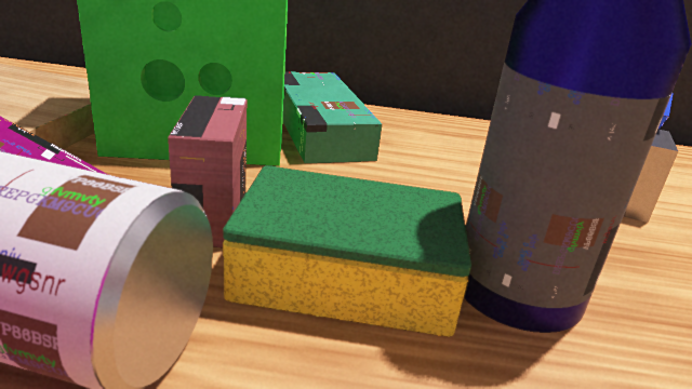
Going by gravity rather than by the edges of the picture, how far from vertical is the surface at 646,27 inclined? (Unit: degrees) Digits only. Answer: 28
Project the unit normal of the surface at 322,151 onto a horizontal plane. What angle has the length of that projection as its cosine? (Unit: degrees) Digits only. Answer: 0
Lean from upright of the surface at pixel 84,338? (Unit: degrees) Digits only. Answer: 14
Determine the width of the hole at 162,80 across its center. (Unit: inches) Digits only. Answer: 1
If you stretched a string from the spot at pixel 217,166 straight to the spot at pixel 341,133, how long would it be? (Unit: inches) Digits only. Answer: 5
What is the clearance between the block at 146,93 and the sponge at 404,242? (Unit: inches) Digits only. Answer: 3
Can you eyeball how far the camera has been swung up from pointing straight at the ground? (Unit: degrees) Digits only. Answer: 62
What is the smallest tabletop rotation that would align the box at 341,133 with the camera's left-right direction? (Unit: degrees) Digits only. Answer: 73
